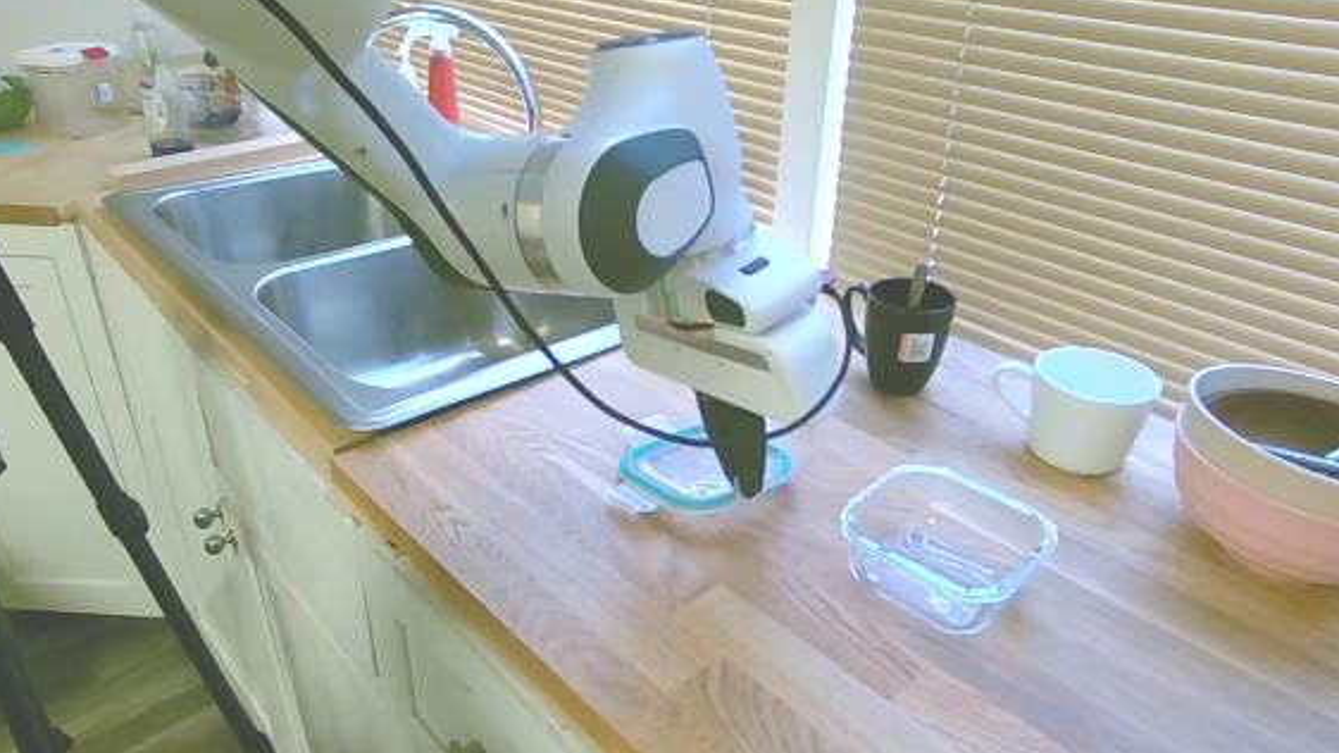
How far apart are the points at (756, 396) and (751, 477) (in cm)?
10.5
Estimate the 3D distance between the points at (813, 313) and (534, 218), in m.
0.193
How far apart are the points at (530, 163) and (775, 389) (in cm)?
21.7
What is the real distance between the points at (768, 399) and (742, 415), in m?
0.054
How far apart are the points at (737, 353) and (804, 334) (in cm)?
5.9
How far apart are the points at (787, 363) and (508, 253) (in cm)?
18.4
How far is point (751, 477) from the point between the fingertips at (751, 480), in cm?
1.6
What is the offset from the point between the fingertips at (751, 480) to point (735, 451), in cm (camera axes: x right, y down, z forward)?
-1.6, -2.4, -2.5
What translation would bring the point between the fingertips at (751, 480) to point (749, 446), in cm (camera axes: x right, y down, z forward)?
-0.7, -2.8, -3.6
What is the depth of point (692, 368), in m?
0.682
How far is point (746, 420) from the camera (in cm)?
68.2
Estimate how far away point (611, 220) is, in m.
0.495
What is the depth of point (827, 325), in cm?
59.5
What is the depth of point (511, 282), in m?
0.562
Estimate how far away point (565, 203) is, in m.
0.498
